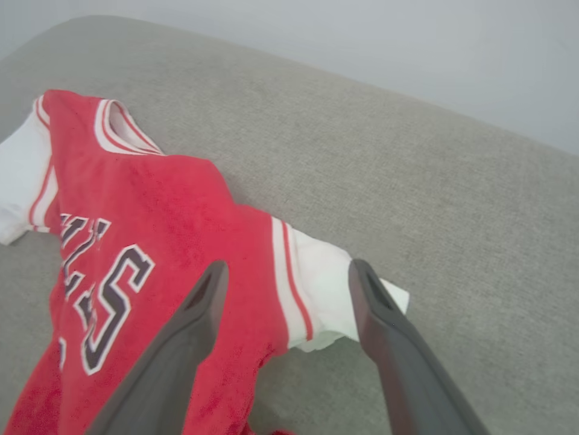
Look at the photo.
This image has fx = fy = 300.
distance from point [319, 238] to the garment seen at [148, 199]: 5.0 in.
